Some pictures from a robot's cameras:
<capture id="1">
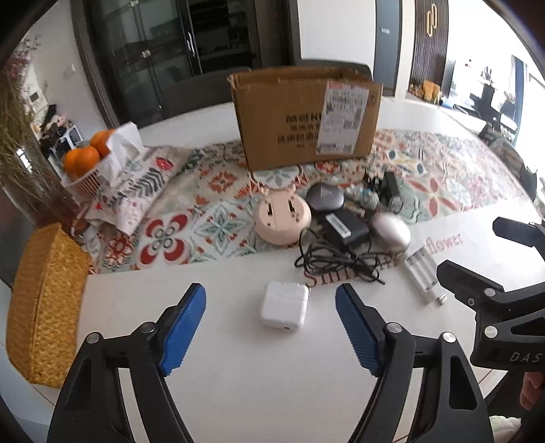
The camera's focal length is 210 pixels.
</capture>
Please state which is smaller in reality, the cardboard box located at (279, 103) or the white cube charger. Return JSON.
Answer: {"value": "white cube charger"}
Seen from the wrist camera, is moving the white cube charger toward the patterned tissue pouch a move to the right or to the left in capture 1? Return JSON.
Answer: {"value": "left"}
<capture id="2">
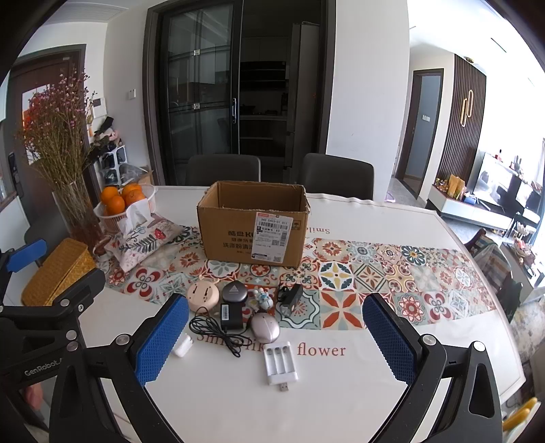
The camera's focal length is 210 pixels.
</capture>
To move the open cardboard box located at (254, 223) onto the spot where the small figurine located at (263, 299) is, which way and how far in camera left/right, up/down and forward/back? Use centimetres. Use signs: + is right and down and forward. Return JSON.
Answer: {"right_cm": 2.1, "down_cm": 15.1, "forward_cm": -3.9}
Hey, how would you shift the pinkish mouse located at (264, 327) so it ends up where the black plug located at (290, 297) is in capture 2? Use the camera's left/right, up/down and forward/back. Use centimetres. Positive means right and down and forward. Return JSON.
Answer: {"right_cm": 4.7, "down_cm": -4.1, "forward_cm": 5.9}
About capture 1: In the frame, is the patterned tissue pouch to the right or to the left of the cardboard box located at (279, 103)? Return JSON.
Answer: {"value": "left"}
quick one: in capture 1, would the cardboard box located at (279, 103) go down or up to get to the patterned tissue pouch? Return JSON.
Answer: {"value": "down"}
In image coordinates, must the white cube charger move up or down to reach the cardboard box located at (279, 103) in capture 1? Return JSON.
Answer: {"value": "up"}
